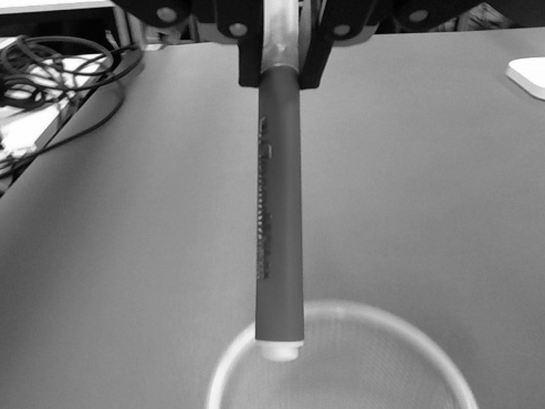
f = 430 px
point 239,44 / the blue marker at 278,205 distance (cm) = 5.0
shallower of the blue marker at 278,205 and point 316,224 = blue marker at 278,205
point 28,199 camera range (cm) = 42.9
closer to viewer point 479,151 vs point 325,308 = point 325,308
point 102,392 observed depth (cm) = 25.1
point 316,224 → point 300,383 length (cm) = 17.8
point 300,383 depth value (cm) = 21.0
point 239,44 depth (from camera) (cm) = 12.9
